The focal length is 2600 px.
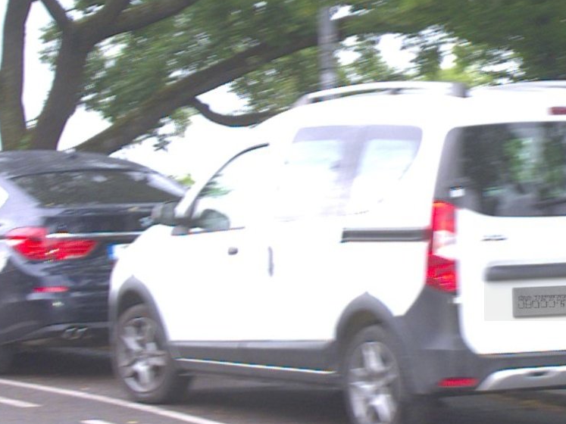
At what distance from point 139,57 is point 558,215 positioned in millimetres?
23778

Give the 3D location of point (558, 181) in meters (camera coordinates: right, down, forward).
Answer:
(1.36, -0.15, 12.80)

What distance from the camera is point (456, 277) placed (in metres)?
12.2

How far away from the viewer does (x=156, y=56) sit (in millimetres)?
32048

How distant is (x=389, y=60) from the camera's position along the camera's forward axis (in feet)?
97.3

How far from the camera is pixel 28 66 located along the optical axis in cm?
3227

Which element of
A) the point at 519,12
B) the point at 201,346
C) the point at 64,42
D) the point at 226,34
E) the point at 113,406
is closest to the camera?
the point at 201,346

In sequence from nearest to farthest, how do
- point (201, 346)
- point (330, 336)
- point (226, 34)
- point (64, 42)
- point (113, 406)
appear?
1. point (330, 336)
2. point (201, 346)
3. point (113, 406)
4. point (226, 34)
5. point (64, 42)

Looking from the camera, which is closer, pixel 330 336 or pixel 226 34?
pixel 330 336

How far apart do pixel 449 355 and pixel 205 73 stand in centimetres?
1840

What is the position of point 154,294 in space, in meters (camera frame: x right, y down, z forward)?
(-0.76, 0.48, 15.41)

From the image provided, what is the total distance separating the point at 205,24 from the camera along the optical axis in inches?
1375

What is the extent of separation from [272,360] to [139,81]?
18.1 metres

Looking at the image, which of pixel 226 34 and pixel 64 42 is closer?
pixel 226 34

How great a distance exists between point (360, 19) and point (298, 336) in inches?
509

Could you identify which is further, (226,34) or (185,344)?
(226,34)

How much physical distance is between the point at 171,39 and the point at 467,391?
2054 cm

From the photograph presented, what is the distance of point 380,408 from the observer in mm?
13259

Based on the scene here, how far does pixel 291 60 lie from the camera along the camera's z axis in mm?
30720

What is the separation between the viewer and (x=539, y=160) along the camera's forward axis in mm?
12781

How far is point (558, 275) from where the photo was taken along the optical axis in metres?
12.8

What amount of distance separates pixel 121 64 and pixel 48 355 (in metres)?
14.0

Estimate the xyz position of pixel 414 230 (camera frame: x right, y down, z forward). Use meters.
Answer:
(0.66, 0.09, 12.93)
